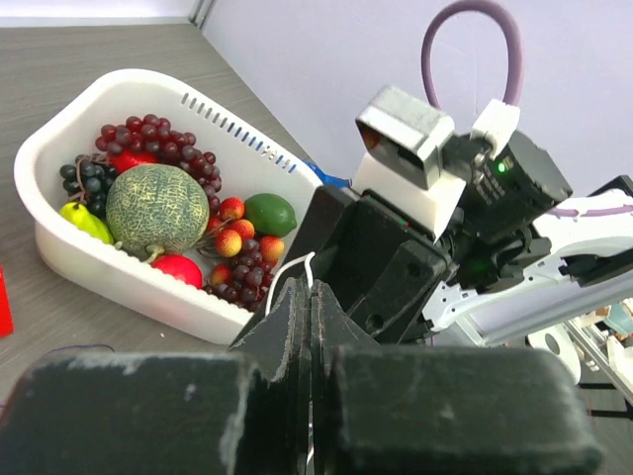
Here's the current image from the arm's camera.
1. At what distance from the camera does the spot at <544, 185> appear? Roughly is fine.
Approximately 22 cm.
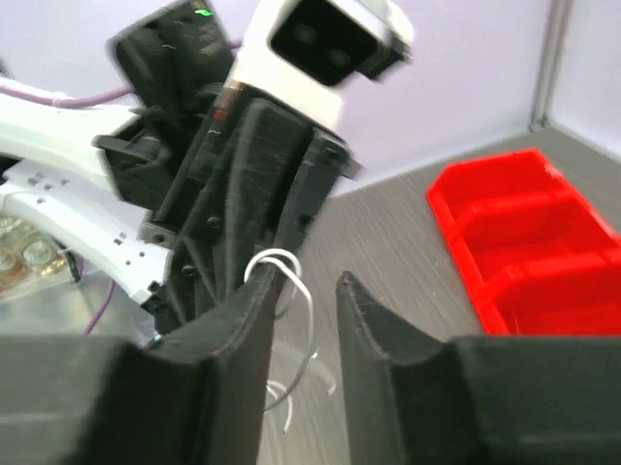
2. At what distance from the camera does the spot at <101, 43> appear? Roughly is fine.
Approximately 56 cm.
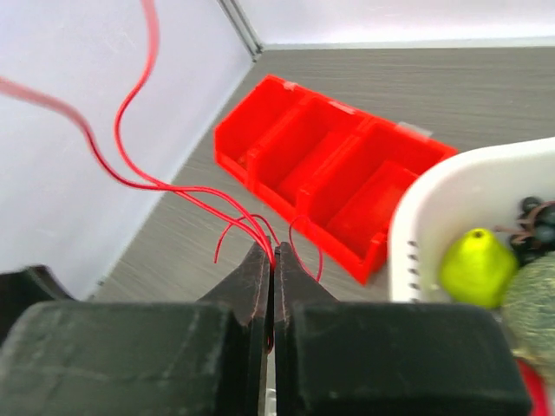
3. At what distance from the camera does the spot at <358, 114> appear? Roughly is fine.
Approximately 46 cm.
